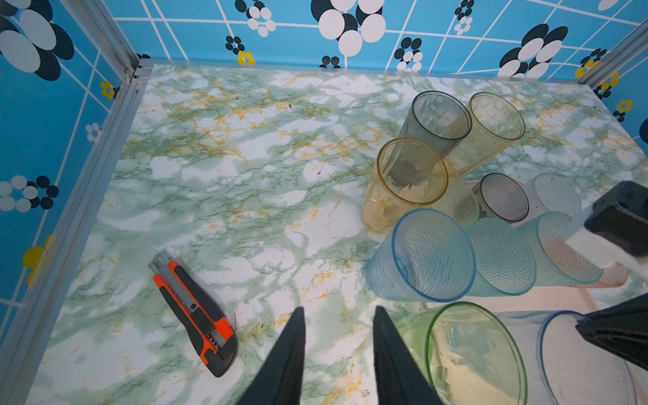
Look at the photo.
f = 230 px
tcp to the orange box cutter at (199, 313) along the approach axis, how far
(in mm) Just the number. 121
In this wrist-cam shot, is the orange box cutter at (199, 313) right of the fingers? no
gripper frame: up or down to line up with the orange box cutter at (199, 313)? down
